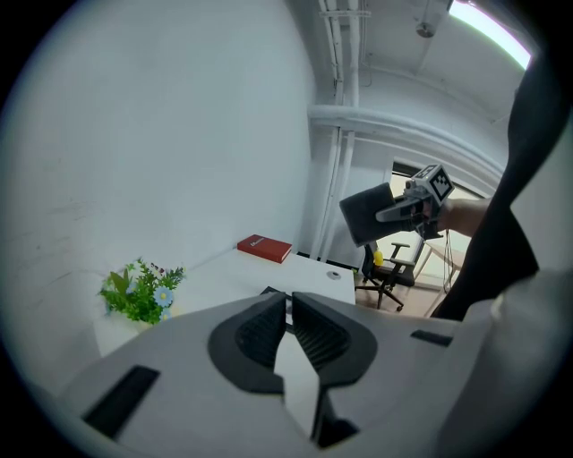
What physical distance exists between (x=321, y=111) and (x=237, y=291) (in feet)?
5.769

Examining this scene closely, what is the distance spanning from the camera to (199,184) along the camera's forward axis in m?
0.424

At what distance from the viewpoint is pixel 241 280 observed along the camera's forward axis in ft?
1.518

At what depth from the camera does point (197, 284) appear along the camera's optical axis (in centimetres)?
39.3

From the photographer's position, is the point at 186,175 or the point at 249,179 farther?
the point at 249,179

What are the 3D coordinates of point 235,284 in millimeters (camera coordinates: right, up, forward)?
(-182, -195, 439)

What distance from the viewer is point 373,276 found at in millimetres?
1341

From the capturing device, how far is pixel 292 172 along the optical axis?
1228mm

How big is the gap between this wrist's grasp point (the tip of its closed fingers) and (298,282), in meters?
0.427

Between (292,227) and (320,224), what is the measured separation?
1.425 feet

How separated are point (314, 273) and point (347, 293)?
168 mm

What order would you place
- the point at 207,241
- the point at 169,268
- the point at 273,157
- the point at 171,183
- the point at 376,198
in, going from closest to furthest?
the point at 376,198, the point at 171,183, the point at 169,268, the point at 207,241, the point at 273,157

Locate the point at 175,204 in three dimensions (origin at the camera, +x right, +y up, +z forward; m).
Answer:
(-0.363, 0.080, 0.357)

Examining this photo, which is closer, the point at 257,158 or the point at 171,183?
the point at 171,183

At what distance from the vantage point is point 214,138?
1.368 ft

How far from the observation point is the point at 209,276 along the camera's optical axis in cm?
44.1

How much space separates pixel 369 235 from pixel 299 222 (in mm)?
1588

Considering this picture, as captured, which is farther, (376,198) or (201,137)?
(201,137)

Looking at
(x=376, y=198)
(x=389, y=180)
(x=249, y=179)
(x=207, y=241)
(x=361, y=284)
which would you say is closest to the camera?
(x=376, y=198)

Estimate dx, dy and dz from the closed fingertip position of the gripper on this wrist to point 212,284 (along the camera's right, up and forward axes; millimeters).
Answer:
(-266, -140, 300)

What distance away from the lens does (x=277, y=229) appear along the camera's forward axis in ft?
3.903

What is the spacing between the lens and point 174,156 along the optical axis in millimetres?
309

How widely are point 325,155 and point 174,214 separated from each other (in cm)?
189.9

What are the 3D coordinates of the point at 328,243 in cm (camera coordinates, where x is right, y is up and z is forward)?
(56.4, -20.6, 182.5)

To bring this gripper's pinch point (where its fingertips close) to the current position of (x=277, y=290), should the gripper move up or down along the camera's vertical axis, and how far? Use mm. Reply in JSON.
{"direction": "down", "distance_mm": 157}

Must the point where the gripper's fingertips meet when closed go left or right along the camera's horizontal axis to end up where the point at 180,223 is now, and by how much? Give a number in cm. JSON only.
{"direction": "left", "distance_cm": 37.4}

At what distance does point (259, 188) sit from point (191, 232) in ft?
1.568
